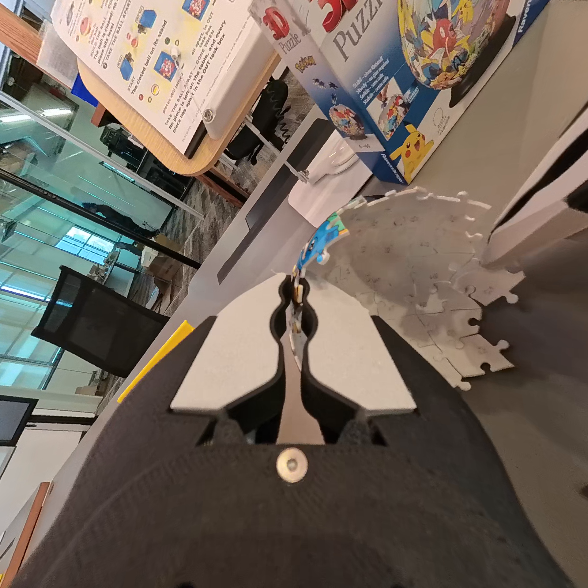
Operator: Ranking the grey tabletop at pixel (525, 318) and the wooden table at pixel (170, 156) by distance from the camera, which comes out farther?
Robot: wooden table
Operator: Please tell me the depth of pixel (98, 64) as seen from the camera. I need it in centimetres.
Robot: 29.4
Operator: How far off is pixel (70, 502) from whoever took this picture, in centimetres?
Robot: 4.7
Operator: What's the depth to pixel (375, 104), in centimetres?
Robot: 20.4
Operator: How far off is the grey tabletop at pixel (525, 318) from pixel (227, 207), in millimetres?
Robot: 3448
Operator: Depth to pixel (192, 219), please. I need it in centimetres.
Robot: 463.3
